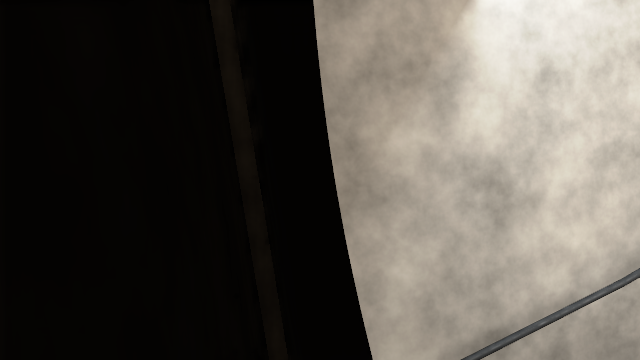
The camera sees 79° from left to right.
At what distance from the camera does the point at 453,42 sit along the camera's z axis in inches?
48.19

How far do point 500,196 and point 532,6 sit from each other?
627 mm

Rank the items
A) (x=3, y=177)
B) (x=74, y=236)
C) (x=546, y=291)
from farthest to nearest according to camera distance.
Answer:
(x=546, y=291)
(x=74, y=236)
(x=3, y=177)

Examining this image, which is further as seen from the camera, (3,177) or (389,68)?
(389,68)

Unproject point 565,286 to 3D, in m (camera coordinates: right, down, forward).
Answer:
(0.842, 0.365, 1.330)

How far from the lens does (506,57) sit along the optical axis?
4.122 ft

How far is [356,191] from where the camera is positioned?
119.3cm

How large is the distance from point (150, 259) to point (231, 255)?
403 mm

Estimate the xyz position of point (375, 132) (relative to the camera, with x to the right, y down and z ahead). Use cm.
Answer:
(17.1, -14.6, 119.5)

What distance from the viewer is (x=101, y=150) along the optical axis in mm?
148

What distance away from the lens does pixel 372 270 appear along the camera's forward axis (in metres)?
1.21

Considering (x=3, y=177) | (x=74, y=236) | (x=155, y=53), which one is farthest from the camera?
(x=155, y=53)

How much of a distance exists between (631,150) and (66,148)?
1.70 meters

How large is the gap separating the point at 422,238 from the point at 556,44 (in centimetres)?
78.3

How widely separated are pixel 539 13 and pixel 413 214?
0.78 metres

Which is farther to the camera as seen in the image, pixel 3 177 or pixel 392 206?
pixel 392 206

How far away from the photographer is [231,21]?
3.831 feet

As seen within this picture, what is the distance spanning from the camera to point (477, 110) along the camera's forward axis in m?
1.25

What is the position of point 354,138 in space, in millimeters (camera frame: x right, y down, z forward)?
(105, -127, 1185)

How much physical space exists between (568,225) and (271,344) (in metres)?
1.07

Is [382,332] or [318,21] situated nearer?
[318,21]

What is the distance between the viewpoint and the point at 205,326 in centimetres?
29.3

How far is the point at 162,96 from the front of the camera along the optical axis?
274mm
